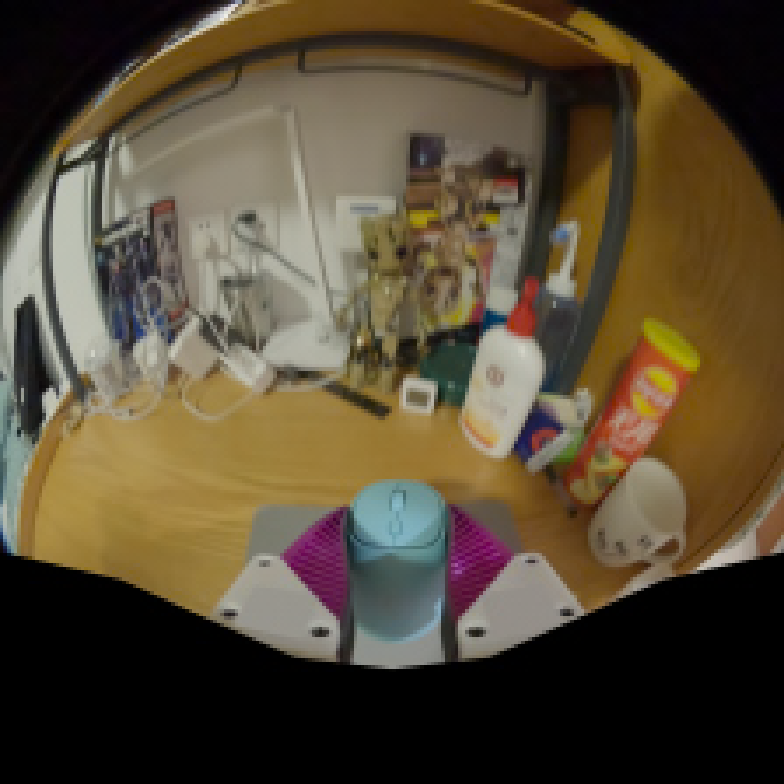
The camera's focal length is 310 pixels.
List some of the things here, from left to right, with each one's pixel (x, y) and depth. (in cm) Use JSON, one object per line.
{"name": "white power adapter", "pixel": [190, 351], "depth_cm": 39.2}
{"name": "white power adapter", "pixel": [243, 365], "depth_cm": 41.0}
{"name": "white desk lamp", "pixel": [316, 344], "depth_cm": 48.1}
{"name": "brown figurine", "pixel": [386, 239], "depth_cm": 35.5}
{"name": "small white digital clock", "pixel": [418, 397], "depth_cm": 39.3}
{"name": "white bottle with red cap", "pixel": [509, 372], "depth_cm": 27.5}
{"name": "blue small box", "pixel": [544, 439], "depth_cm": 33.4}
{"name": "clear pump bottle", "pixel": [558, 309], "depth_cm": 34.7}

